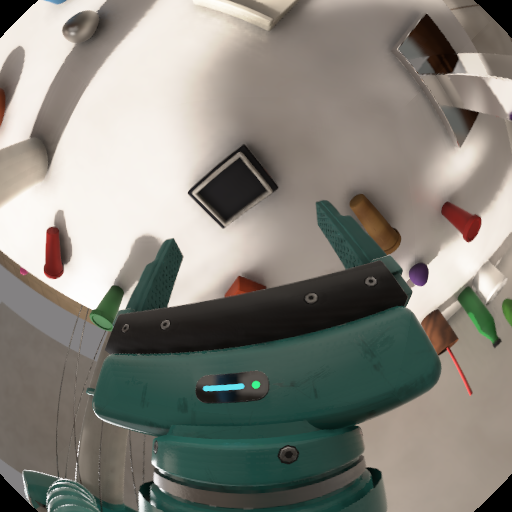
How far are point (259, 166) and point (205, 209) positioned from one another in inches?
2.95

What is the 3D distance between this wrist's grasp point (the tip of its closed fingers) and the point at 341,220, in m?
0.071

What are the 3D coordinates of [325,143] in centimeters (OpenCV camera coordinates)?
(7.7, -12.4, 19.1)

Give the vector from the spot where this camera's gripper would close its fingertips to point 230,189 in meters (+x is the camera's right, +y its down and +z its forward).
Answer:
(-0.018, -0.050, 0.052)

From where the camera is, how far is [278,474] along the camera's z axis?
0.020 m

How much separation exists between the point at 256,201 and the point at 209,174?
0.057 m

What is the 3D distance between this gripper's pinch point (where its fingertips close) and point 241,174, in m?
0.077

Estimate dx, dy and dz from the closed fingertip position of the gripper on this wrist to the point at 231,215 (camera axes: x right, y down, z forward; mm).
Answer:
(-19, -26, 71)

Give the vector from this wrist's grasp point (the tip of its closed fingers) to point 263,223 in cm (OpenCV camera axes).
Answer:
(1.8, -2.1, 9.7)

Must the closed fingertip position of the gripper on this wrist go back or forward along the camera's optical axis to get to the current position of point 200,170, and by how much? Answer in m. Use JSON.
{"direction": "forward", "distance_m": 0.052}

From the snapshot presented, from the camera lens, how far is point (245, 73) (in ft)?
0.466

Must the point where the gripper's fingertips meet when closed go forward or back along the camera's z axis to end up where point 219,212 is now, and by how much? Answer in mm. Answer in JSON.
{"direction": "forward", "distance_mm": 67}

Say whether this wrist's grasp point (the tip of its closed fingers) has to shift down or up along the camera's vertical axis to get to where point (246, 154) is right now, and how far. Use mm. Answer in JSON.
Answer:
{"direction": "up", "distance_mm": 80}

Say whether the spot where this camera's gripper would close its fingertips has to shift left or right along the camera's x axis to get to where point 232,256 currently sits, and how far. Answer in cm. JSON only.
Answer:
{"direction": "left", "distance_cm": 2.4}

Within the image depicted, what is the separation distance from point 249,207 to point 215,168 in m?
0.055

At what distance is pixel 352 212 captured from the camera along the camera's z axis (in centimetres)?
24.5

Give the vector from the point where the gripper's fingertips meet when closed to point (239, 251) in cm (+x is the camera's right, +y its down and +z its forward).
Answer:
(-1.4, 1.4, 12.0)

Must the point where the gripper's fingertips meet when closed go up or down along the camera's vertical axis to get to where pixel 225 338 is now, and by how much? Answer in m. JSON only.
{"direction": "down", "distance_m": 0.044}

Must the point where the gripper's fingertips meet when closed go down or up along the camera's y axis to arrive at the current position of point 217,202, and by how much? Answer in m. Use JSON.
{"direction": "up", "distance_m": 0.038}

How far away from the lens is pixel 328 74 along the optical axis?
0.465 feet
